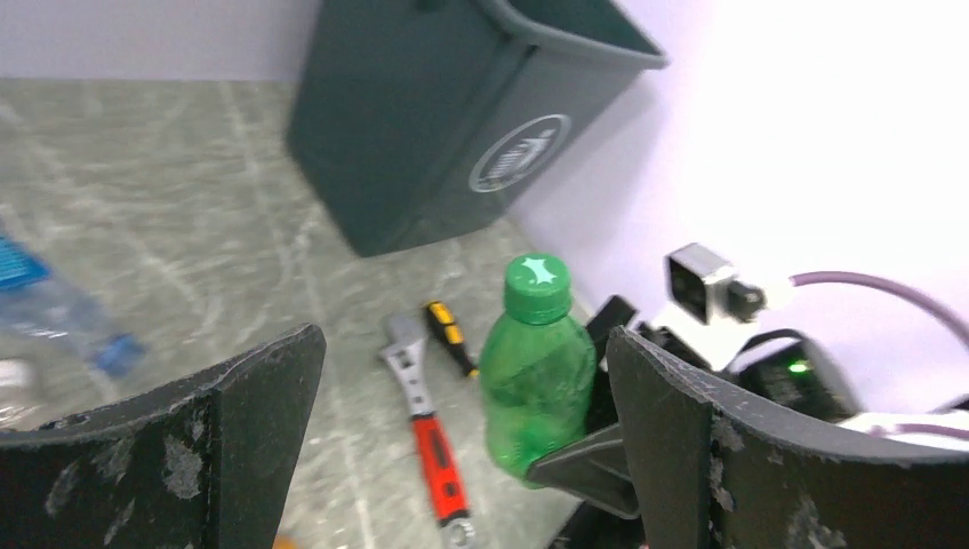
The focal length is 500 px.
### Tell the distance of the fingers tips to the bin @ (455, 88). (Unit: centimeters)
approx 32.4 centimetres

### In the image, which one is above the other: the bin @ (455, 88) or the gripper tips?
the bin @ (455, 88)

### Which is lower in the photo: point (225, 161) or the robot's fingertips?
the robot's fingertips

